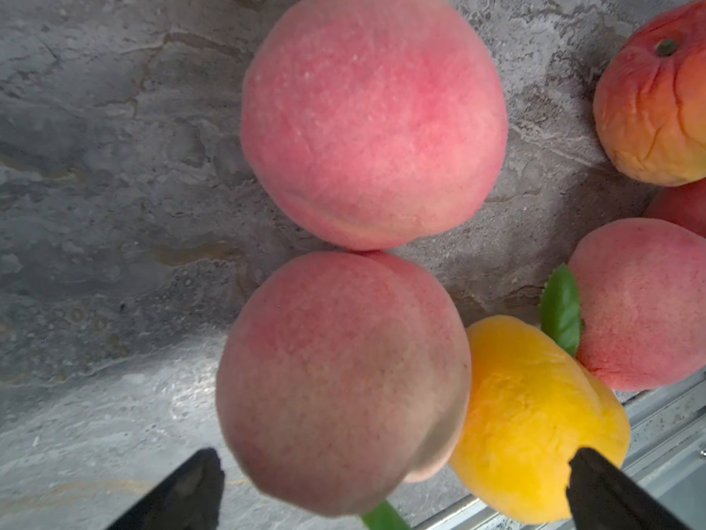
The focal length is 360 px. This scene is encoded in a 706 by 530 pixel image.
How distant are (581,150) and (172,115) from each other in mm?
194

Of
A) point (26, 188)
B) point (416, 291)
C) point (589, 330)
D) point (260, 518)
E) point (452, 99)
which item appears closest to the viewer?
point (452, 99)

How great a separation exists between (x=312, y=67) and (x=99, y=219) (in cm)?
9.8

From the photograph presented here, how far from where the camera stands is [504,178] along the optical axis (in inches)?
6.92

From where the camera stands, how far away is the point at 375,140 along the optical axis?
0.278 feet

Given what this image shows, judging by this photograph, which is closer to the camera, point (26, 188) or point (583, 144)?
point (26, 188)

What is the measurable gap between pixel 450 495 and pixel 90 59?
24.4 centimetres

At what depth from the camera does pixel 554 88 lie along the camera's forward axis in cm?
17.4

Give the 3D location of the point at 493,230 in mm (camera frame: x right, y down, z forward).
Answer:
(73, -17, 180)

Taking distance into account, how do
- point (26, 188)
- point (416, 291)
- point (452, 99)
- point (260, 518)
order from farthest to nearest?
point (260, 518), point (26, 188), point (416, 291), point (452, 99)

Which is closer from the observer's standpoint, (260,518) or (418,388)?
(418,388)

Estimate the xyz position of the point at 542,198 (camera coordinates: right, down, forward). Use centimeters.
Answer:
(10.2, -3.3, 18.4)

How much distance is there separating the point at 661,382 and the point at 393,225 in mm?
144

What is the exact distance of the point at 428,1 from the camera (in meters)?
0.089

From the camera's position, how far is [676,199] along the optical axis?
17.1cm

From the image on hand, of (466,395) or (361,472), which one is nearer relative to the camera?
(361,472)

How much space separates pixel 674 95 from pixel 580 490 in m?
0.147

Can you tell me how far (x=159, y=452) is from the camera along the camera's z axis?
0.157 metres

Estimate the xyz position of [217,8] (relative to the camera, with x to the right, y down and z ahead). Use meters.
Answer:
(-0.046, -0.084, 0.134)

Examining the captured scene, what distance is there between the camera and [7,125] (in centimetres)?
12.7

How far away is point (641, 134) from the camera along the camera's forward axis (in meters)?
0.145

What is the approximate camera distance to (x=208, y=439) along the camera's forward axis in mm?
161
